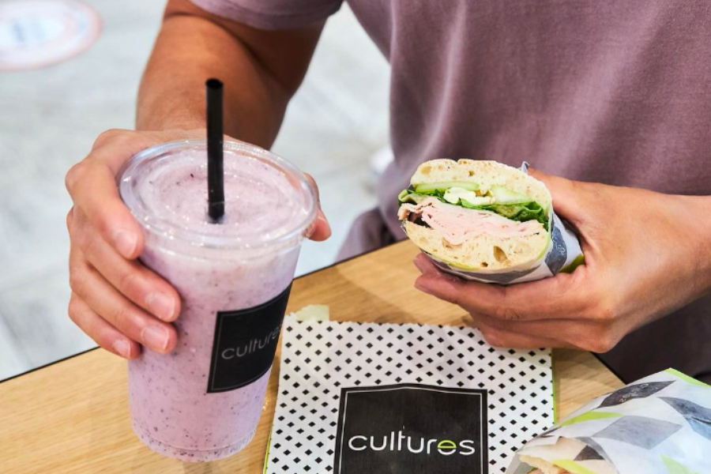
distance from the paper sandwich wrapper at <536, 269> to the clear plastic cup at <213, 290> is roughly 201 millimetres
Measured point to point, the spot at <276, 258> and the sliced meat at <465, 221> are 144 millimetres apart.
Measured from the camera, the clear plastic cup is 584 millimetres away.
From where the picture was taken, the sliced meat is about 694 millimetres away.
